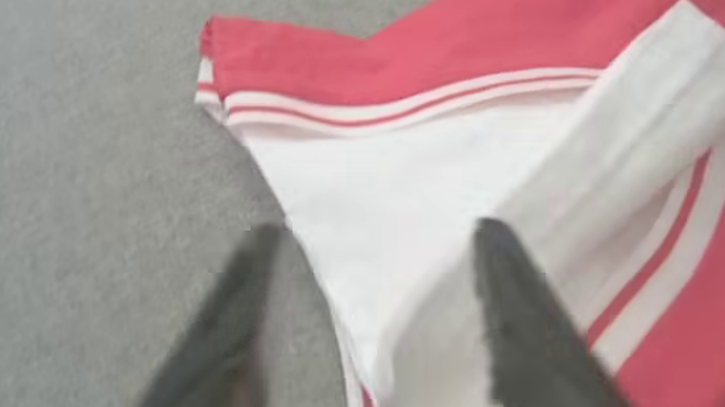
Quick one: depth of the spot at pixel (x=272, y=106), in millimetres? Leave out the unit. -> 207
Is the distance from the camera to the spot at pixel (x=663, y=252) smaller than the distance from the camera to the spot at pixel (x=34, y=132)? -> yes
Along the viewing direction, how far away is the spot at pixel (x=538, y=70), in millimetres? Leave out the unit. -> 206
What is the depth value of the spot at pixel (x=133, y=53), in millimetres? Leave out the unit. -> 263
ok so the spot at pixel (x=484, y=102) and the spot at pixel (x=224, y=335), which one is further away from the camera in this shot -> spot at pixel (x=484, y=102)
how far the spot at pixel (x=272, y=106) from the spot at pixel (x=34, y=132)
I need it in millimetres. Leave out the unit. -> 101
